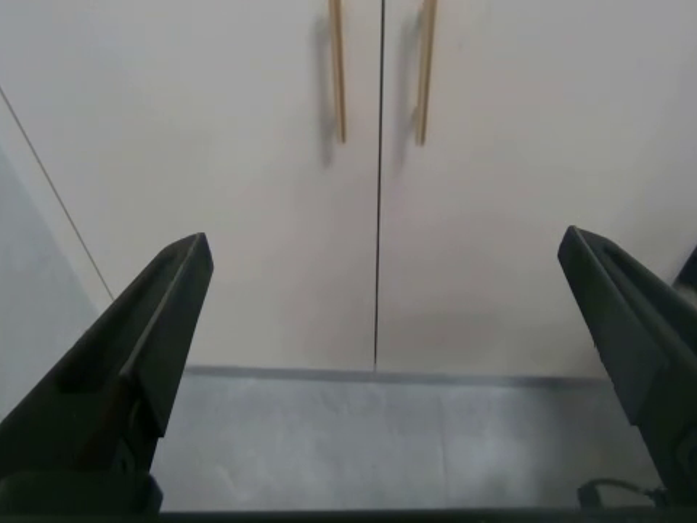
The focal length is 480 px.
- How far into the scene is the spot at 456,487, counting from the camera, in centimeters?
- 76.2 centimeters
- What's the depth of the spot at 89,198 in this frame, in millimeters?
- 567 millimeters
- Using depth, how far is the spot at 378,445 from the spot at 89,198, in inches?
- 23.0 inches
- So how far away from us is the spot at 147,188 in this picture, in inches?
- 21.7 inches
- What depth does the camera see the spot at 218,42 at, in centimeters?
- 43.2 centimeters
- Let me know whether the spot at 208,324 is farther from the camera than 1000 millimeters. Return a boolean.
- false
